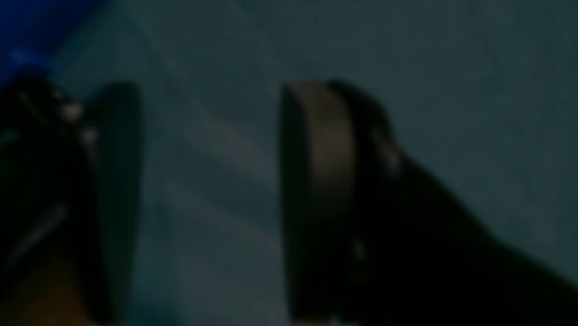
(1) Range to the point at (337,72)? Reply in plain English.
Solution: The scene depth at the point at (337,72) is 198 millimetres.
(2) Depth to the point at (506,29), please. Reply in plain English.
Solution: In camera coordinates, the point at (506,29) has a depth of 188 millimetres.
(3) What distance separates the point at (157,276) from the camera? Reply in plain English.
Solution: The point at (157,276) lies at roughly 211 millimetres from the camera.
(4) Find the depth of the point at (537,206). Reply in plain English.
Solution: The point at (537,206) has a depth from the camera of 187 millimetres.
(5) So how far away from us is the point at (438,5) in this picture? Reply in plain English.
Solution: In this image, the depth of the point at (438,5) is roughly 191 millimetres.
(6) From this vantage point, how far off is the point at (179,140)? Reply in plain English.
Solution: In camera coordinates, the point at (179,140) has a depth of 208 millimetres.
